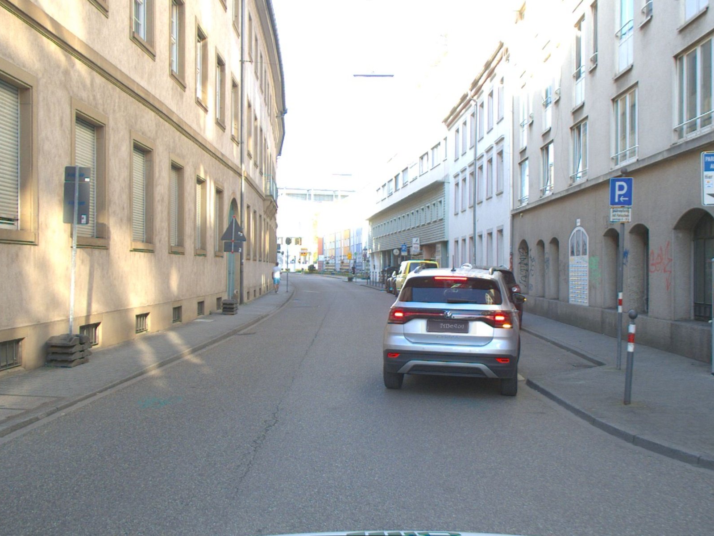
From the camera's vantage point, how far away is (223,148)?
82.5 ft

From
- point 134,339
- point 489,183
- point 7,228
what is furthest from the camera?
point 489,183

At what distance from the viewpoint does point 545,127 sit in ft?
75.6

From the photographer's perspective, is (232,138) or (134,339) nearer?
(134,339)

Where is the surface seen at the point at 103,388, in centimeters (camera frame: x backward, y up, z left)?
(-934, -148, 327)

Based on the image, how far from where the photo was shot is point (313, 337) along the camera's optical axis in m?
15.7

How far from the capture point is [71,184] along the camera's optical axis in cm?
1153

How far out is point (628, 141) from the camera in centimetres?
1567

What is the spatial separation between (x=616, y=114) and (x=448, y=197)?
87.6ft

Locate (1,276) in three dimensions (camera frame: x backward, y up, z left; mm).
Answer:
(-9894, -112, 4857)

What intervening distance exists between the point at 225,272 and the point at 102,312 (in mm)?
12287

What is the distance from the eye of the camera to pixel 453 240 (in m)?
41.9

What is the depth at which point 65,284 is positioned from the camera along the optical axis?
1194 centimetres

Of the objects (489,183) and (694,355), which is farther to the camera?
(489,183)

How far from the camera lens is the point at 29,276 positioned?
34.1ft

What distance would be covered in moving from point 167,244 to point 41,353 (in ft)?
23.8

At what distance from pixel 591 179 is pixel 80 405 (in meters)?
13.5

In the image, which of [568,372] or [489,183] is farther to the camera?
[489,183]

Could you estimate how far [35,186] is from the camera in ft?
35.4

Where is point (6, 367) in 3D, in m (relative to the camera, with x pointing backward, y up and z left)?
(-10.05, -1.31, 4.86)

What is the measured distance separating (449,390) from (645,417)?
97.1 inches

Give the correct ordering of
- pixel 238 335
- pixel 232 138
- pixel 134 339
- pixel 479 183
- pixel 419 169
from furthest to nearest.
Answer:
pixel 419 169 → pixel 479 183 → pixel 232 138 → pixel 238 335 → pixel 134 339

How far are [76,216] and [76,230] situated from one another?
204 mm
